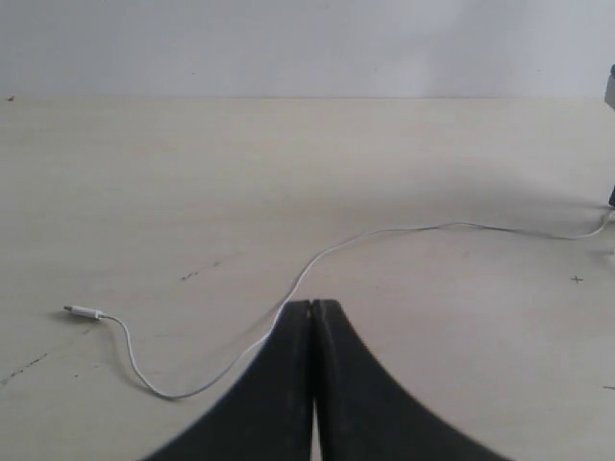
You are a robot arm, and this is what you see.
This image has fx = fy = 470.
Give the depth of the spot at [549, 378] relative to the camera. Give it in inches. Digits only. 12.6
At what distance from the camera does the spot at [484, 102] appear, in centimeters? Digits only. 71.1
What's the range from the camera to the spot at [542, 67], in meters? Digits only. 0.710
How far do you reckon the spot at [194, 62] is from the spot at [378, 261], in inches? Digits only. 15.4
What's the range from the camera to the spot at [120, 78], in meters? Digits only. 0.630
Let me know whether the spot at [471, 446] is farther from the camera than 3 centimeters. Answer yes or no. yes
